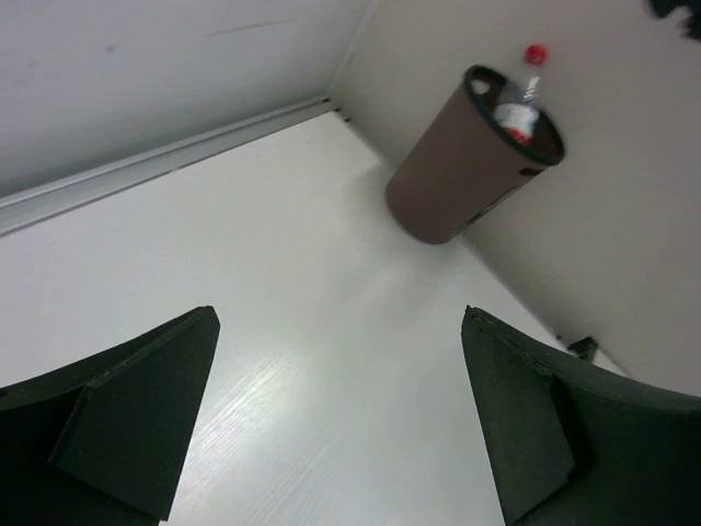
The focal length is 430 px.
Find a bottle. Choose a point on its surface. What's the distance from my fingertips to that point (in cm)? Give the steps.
Where the fingertips would meet: at (335, 317), depth ≈ 14.9 cm
Bottle: at (517, 112), depth ≈ 64.3 cm
Forward = object depth - fingertip depth = 64.3 - 14.9 = 49.4 cm
Right of the fingertips ≈ 25.2 cm
Down from the fingertips ≈ -24.6 cm
Distance = √(forward² + right² + down²) = √(49.4² + 25.2² + (-24.6)²) = 60.7 cm
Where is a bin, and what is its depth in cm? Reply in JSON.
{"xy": [466, 164], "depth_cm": 62.7}
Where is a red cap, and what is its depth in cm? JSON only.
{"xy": [537, 54], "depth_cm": 66.9}
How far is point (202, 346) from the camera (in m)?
0.137
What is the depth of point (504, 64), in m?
0.712
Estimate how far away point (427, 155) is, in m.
0.674
